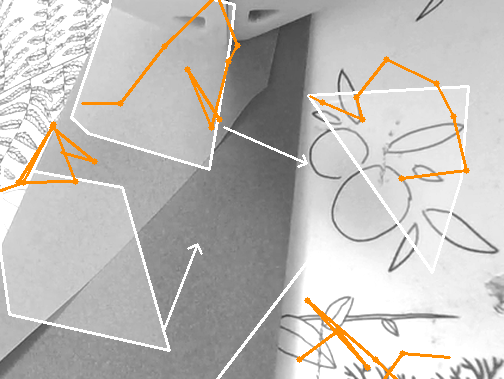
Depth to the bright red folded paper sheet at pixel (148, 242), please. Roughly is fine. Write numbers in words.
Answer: Nine centimetres.
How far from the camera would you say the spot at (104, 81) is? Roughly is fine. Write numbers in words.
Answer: Eleven centimetres.
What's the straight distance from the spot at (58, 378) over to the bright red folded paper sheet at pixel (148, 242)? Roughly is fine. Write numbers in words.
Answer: Four centimetres.
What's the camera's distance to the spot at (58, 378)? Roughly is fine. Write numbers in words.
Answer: Nine centimetres.
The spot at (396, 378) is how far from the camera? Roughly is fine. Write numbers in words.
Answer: Seven centimetres.
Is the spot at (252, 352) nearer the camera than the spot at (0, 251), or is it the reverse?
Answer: The spot at (252, 352).
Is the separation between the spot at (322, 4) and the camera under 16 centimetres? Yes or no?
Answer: Yes.
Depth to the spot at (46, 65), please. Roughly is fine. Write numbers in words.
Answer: Twelve centimetres.
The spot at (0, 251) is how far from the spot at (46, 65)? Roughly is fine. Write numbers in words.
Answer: Five centimetres.
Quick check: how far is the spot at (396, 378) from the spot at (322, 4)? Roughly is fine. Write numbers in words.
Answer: Six centimetres.
